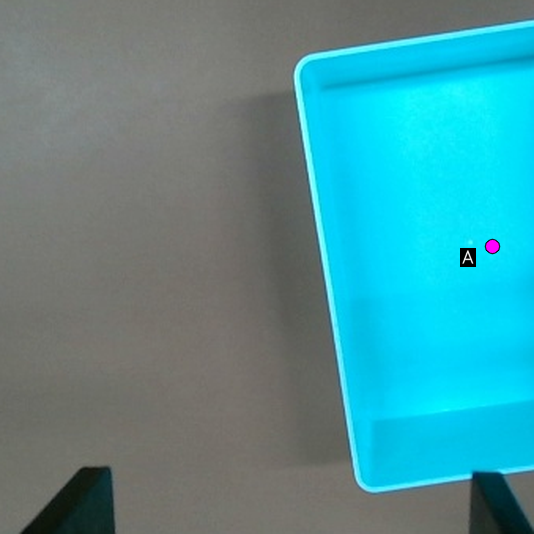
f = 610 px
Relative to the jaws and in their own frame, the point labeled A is 0.144m to the right, 0.032m up and 0.355m forward.
